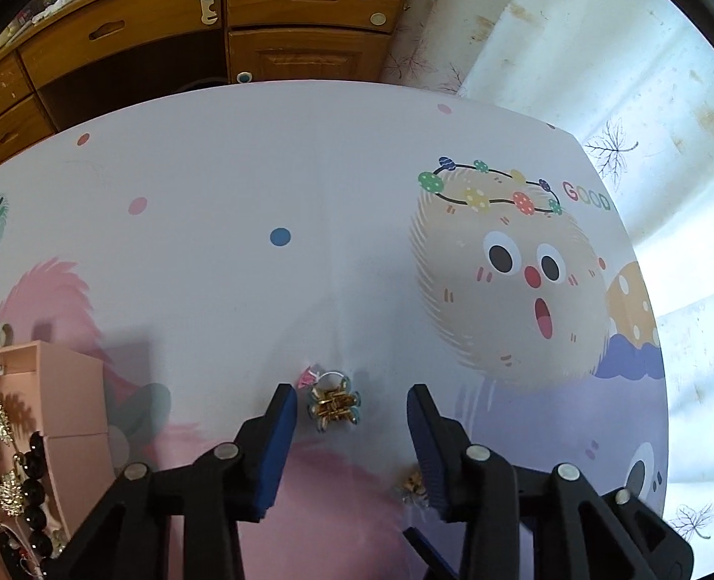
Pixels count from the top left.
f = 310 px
Which one is more in the foreground, the spot at pixel column 543, row 347 or the spot at pixel column 447, row 147?
The spot at pixel column 543, row 347, I think.
From where this photo was taken, how far away is the spot at pixel column 547, row 298 in inches? A rough figure will do.
Roughly 7 inches.
From the camera's point of view, which is nearer: the spot at pixel column 271, row 142 or the spot at pixel column 140, row 396?
The spot at pixel column 140, row 396 is closer.
